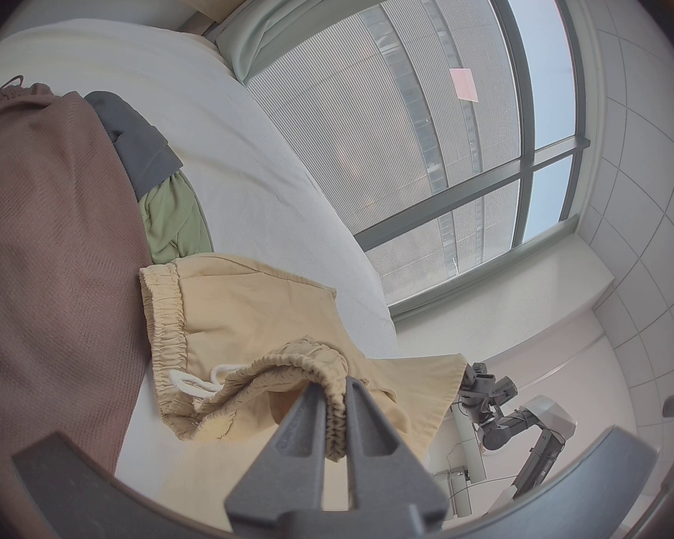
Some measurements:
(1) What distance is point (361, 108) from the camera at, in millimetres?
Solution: 923 millimetres
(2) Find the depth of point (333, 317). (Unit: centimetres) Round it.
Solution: 51 centimetres
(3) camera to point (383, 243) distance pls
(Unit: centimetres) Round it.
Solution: 155 centimetres
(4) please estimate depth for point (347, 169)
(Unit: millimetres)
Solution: 1198 millimetres
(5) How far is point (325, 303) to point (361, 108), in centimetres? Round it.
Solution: 106 centimetres
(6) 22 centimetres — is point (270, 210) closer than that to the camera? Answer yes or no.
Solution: No
